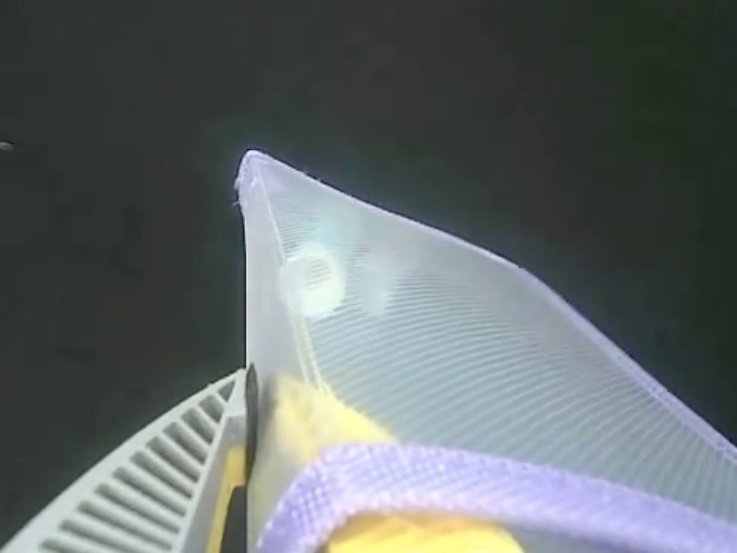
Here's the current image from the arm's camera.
- Determine whether the spot at (144,124) or the spot at (3,511) is closer to the camera. Reply in plain English.
- The spot at (3,511) is nearer.
- Camera distance of the spot at (222,222) (millimetres)? Roughly is fine. Reply in plain English.
- It's roughly 304 millimetres from the lens.
- Between the spot at (415,67) and the spot at (202,453), what's closest to the camera? Reply in plain English.
- It's the spot at (202,453).
